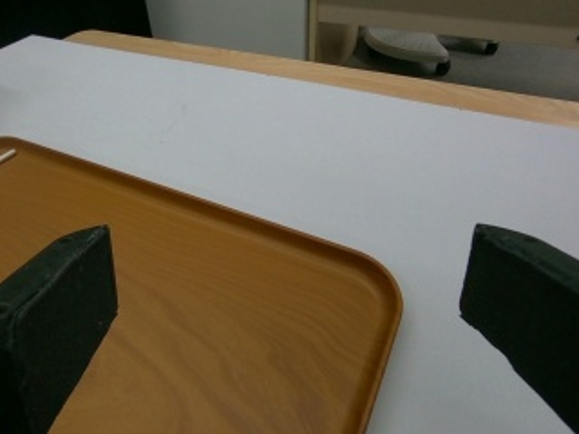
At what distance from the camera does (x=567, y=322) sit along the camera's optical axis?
0.075 metres

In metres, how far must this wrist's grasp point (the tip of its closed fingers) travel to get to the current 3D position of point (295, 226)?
0.156

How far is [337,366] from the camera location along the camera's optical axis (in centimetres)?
19.7

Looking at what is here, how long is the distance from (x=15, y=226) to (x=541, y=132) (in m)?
0.426

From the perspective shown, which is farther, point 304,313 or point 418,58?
point 418,58

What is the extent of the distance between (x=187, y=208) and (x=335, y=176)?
11.6 centimetres

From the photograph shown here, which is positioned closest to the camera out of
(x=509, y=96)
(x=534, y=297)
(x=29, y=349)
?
(x=29, y=349)

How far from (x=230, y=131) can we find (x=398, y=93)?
0.191m

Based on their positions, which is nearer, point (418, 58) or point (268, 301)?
point (268, 301)

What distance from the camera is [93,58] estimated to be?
0.490 m

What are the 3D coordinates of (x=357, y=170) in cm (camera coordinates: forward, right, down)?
(31.4, 5.2, -3.6)

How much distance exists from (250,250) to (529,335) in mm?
182

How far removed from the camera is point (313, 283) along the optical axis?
23.3cm

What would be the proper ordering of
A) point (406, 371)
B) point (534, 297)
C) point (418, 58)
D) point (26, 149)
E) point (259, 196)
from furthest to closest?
point (418, 58) > point (26, 149) > point (259, 196) > point (406, 371) > point (534, 297)

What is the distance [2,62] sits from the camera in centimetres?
49.2

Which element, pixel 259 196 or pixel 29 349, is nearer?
pixel 29 349

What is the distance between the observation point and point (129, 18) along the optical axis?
1.388 metres

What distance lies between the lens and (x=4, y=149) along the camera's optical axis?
0.331 m

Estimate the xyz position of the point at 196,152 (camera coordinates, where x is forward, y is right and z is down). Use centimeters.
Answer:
(33.3, -8.0, -5.5)

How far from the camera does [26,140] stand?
0.329 m

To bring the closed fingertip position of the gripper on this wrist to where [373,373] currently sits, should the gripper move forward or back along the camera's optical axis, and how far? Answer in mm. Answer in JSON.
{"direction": "forward", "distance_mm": 77}

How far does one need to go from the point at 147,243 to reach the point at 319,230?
115 mm

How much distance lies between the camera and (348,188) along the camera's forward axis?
0.978 ft

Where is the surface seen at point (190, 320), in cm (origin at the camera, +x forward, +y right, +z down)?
(21.3, -5.5, 5.8)

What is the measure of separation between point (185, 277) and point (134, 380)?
0.066m

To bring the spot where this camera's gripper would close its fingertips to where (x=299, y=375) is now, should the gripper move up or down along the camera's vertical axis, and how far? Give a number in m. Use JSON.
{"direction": "down", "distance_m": 0.071}

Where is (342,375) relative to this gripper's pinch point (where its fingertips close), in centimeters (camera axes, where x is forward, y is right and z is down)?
(8.1, 2.7, 7.0)
